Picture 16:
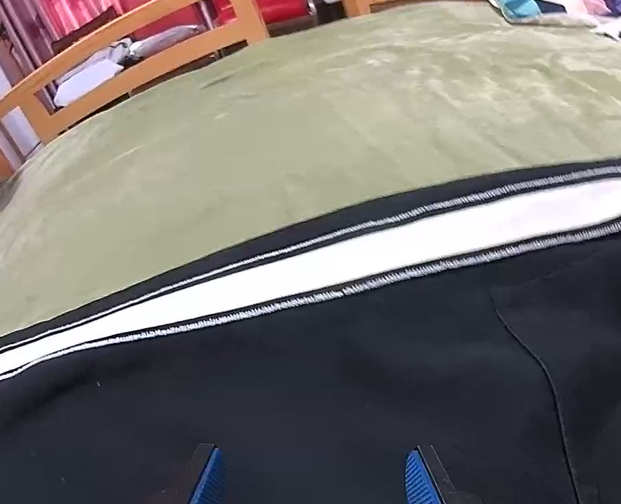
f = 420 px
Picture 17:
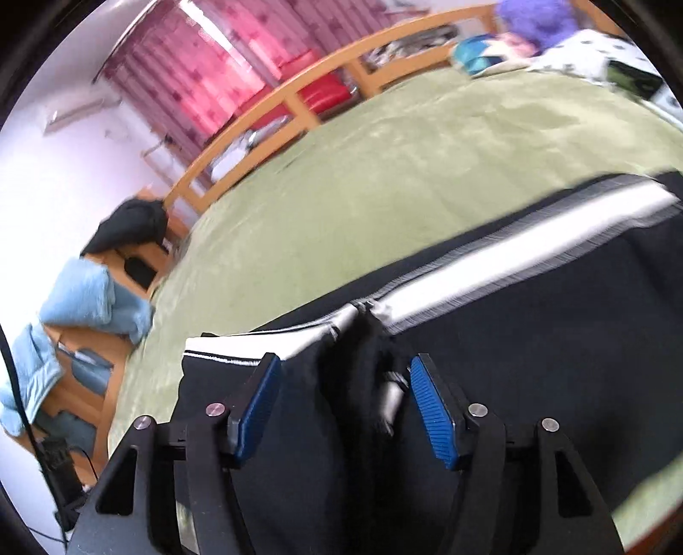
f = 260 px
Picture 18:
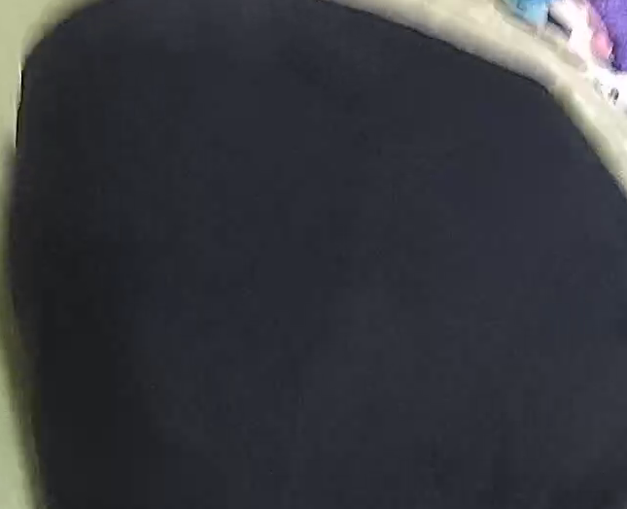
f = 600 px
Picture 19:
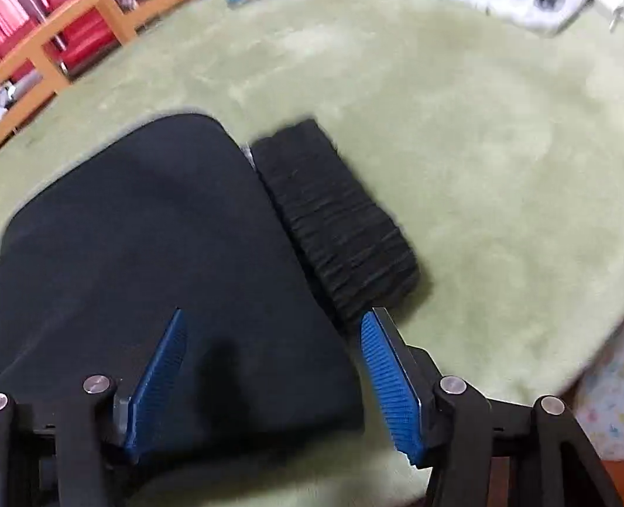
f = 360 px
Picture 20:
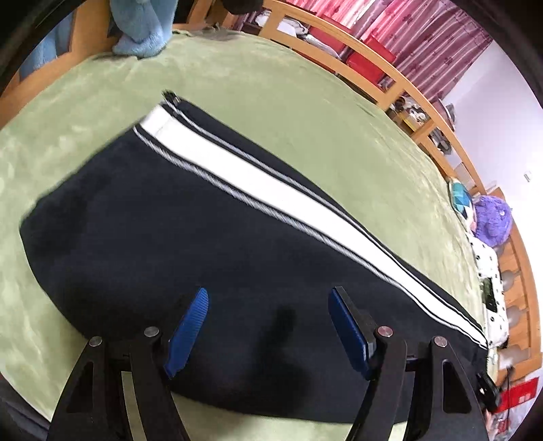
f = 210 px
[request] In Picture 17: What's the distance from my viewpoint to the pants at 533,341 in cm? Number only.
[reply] 13.5
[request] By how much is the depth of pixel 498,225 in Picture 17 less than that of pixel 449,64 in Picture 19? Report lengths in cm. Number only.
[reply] 13.5
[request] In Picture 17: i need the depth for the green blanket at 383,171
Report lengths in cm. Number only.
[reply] 42.8
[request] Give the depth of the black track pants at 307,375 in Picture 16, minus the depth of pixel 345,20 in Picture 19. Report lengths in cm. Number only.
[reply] -24.4
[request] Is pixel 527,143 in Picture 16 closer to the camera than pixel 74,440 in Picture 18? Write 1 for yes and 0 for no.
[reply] 0
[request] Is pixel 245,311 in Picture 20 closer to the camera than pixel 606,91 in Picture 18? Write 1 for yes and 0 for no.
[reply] 1
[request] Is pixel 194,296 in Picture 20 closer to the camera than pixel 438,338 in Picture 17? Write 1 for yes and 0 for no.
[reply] 1
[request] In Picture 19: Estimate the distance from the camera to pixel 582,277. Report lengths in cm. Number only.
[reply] 16.9
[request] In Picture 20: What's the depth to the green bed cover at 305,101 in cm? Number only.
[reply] 43.2
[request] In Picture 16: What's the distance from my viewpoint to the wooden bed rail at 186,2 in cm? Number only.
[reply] 91.8
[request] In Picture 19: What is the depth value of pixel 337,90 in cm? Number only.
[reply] 35.2
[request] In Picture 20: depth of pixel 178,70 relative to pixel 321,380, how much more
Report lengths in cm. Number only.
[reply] 16.2
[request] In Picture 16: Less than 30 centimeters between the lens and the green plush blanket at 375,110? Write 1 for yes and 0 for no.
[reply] 0
